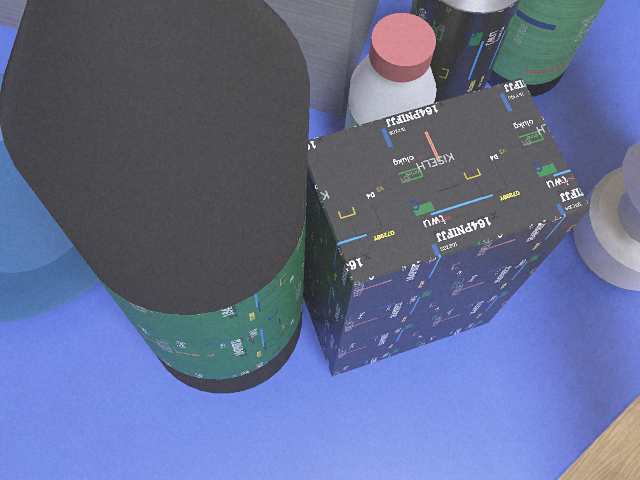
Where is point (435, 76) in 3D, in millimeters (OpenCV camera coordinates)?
(63, -89, 407)

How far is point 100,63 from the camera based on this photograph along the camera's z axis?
6.52 inches

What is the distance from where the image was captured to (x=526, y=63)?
0.458 metres

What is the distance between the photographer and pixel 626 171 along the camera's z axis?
14.95 inches

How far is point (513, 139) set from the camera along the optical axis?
29.2 cm

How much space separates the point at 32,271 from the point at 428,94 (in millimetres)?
245

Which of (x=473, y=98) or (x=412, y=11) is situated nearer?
(x=473, y=98)

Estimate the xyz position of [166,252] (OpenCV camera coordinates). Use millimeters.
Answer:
(-43, 4, 211)

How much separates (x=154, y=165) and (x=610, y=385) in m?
0.329

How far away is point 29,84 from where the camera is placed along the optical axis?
0.182 meters

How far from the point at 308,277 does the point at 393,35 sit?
0.126m

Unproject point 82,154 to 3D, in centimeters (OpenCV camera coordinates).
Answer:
(-5.8, -2.1, 18.3)

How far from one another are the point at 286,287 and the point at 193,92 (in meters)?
0.137

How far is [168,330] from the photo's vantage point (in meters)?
0.292

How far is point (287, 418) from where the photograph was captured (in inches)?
16.08

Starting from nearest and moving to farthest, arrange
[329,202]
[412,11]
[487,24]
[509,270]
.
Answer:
[329,202]
[509,270]
[487,24]
[412,11]

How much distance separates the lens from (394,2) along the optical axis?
51.6cm

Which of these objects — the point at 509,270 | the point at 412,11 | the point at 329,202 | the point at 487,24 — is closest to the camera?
the point at 329,202

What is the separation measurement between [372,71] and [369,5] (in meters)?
0.117

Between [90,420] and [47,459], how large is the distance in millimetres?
29

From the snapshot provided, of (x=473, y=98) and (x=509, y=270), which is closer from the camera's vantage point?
(x=473, y=98)

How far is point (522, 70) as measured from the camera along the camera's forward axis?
465 mm

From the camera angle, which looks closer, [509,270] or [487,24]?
[509,270]
